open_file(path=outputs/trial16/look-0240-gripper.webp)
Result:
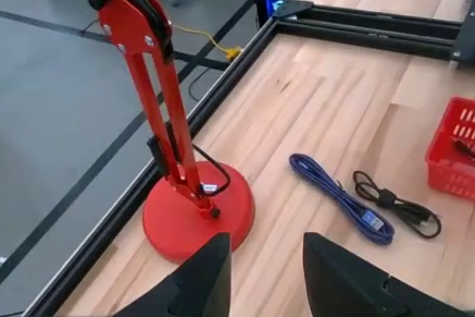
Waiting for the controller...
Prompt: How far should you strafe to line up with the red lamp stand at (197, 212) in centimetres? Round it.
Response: 6 left

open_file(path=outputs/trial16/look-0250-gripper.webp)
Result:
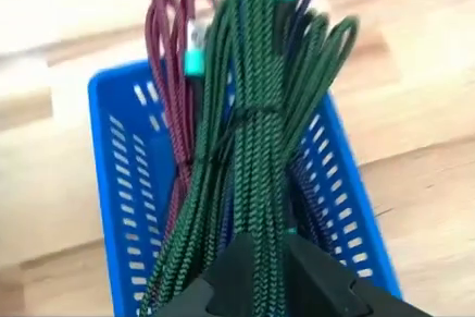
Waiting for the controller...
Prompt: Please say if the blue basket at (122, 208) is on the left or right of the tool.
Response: left

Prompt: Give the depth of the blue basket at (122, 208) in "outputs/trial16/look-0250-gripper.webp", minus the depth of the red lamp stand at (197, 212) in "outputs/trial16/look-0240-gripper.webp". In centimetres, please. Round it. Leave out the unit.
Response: -28

